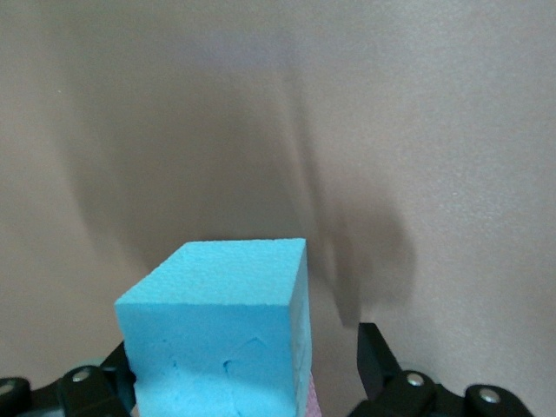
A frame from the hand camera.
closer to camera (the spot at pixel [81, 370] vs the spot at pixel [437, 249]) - The spot at pixel [81, 370]
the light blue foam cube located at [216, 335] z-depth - 10.5cm
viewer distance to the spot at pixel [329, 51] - 13.0cm
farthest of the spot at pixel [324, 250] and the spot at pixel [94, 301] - The spot at pixel [94, 301]
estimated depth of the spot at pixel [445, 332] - 15.0cm
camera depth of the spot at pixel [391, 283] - 14.9cm
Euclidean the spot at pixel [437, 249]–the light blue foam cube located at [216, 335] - 9.6cm
